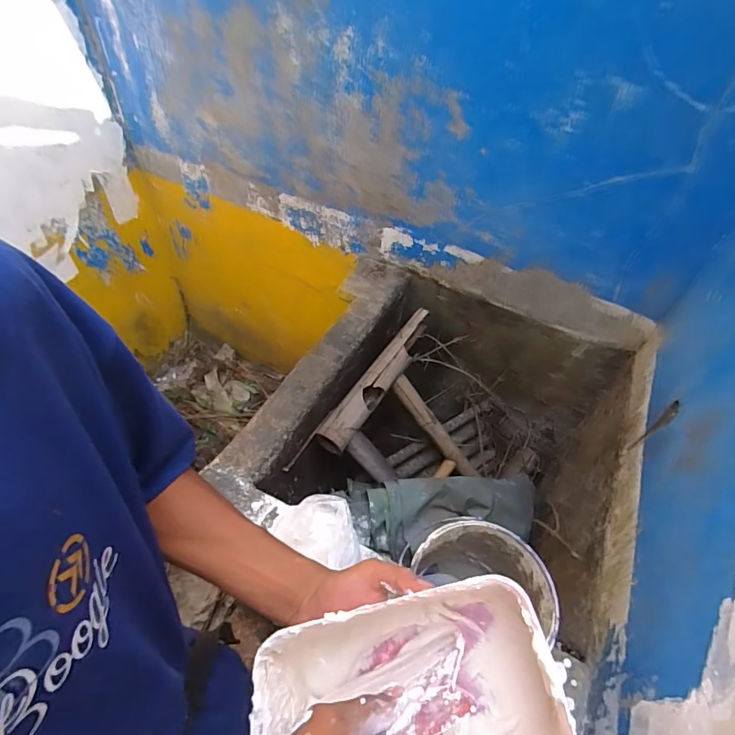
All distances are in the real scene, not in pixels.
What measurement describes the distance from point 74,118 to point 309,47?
71.1cm

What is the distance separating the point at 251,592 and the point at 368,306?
0.910 m

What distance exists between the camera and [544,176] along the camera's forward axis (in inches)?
38.62

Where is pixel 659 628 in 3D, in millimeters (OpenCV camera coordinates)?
(371, 333, 548)

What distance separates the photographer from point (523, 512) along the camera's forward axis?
1138 millimetres

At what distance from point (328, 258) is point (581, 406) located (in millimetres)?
917

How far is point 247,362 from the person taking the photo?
202.8 centimetres

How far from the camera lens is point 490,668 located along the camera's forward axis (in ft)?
1.015

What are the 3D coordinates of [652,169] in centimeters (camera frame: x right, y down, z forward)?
(55.9, -38.6, 88.1)

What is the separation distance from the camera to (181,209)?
1588mm

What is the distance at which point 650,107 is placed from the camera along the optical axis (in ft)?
2.690

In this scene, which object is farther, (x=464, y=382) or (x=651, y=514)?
(x=464, y=382)

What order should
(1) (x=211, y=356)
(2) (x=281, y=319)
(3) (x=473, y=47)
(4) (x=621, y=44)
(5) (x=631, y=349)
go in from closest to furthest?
1. (4) (x=621, y=44)
2. (3) (x=473, y=47)
3. (5) (x=631, y=349)
4. (2) (x=281, y=319)
5. (1) (x=211, y=356)

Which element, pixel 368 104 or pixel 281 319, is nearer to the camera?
pixel 368 104

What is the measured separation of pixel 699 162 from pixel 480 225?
438mm

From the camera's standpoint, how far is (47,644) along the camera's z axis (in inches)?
9.05

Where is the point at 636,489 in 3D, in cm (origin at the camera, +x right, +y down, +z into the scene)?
(49.6, 22.8, 80.7)

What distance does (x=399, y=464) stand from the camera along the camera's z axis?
135.8 cm

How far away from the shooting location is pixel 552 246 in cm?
106.9

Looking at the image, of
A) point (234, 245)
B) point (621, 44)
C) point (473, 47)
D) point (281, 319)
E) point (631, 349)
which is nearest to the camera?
point (621, 44)

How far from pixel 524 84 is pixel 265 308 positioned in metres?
1.190

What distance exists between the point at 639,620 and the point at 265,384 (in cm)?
166.2

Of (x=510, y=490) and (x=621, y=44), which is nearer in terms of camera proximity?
(x=621, y=44)
